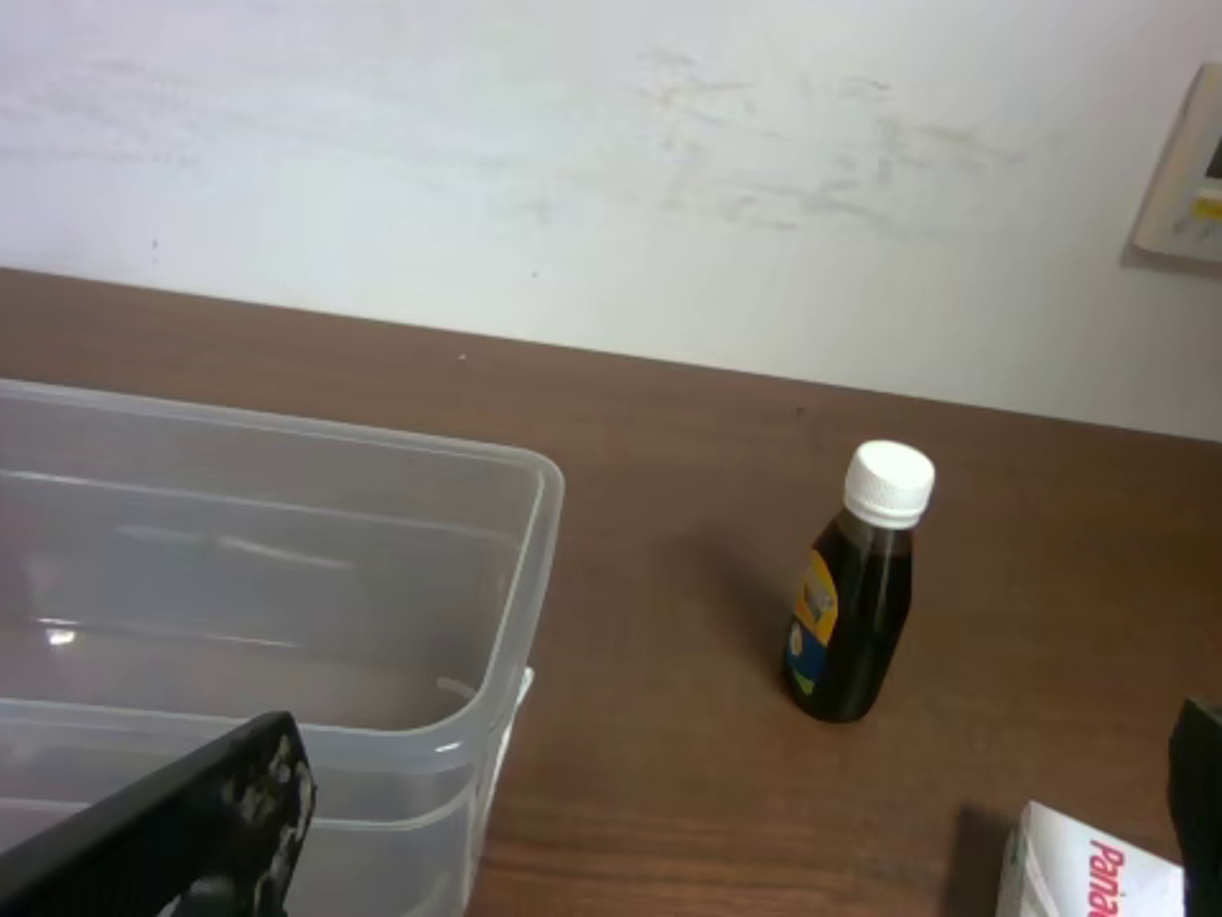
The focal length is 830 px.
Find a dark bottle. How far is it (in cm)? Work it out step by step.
Position in the image: (849, 622)
Edge pixels: (807, 564), (908, 598)
Apparent span = sqrt((908 - 807)**2 + (598 - 564)**2) = 107 px
Real span ~ 4.0 cm
Distance = focal length * real span / apparent span = 830 * 4.0 / 107 = 31.0 cm
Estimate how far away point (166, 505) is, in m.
0.284
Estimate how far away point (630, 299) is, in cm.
61.8
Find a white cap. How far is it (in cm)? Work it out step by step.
Position in the image: (894, 472)
Edge pixels: (877, 526), (900, 445)
Apparent span = sqrt((900 - 877)**2 + (526 - 445)**2) = 84 px
Real span ~ 3.1 cm
Distance = focal length * real span / apparent span = 830 * 3.1 / 84 = 30.6 cm
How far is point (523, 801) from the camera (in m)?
0.279
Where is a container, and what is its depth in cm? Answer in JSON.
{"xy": [187, 569], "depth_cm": 29.6}
